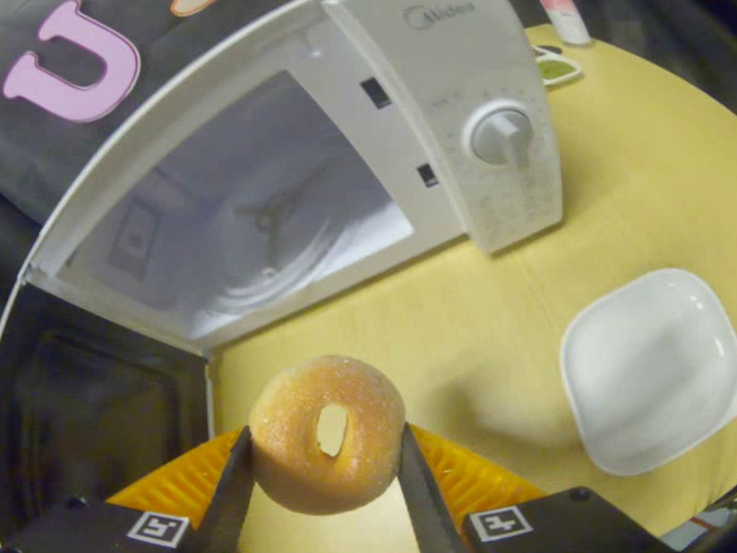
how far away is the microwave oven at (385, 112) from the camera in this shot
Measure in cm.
Judging by eye, the microwave oven at (385, 112) is 18.4 cm from the camera.
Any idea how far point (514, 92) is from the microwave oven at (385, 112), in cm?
The direct distance between point (514, 92) and the microwave oven at (385, 112) works out to 8.0 cm.
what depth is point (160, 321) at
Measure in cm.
Judging by eye, point (160, 321) is 30.9 cm from the camera.
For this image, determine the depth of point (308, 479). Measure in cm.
The distance from the camera to point (308, 479) is 10.3 cm.
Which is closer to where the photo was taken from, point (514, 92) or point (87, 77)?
Point (514, 92) and point (87, 77) differ in depth, and the closer of them is point (514, 92).
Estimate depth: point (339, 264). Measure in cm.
The estimated depth of point (339, 264) from the camera is 30.7 cm.
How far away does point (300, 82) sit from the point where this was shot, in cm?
The depth of point (300, 82) is 15.8 cm.
